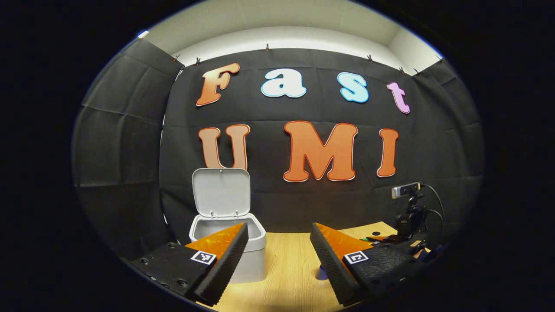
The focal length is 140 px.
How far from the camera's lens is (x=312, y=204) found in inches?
27.94

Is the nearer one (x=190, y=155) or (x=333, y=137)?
(x=333, y=137)

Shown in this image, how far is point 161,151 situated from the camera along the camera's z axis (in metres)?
0.698

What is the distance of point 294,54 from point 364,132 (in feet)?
2.453

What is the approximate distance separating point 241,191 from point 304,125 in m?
0.463

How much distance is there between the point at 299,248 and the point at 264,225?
27.4 cm

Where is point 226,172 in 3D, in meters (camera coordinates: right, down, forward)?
(-0.183, 0.059, 0.479)

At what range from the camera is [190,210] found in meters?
0.724

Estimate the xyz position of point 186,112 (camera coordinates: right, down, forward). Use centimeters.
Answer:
(-62.8, -35.4, 76.0)

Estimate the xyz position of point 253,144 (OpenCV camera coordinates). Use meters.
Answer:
(-0.126, -0.080, 0.711)

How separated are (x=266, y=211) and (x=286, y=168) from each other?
0.995 feet

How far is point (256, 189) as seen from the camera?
0.727 metres

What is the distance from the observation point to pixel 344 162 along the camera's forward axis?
66.4cm

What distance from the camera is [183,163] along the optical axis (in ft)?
2.436

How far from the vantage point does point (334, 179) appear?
0.678m

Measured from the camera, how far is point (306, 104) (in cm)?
69.4

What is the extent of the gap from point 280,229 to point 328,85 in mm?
1016

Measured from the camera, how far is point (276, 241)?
26.57 inches

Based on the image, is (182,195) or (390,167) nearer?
(390,167)

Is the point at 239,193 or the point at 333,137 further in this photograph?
the point at 333,137

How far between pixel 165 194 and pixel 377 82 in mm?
1694
